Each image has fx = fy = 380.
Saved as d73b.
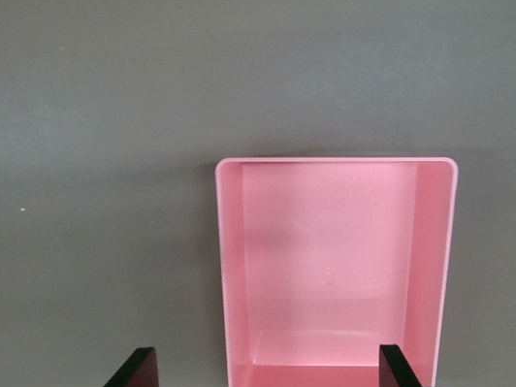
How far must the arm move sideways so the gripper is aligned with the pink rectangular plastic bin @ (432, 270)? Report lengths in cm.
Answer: right 17.2
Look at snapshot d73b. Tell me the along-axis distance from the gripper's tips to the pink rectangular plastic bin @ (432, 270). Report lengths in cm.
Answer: 26.0
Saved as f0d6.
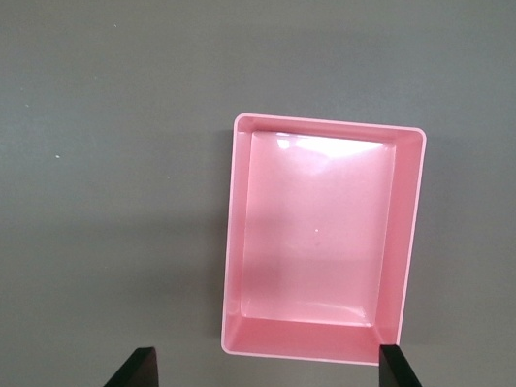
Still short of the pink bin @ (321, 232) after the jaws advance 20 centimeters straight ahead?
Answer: yes
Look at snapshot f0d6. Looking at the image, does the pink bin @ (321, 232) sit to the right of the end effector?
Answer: yes
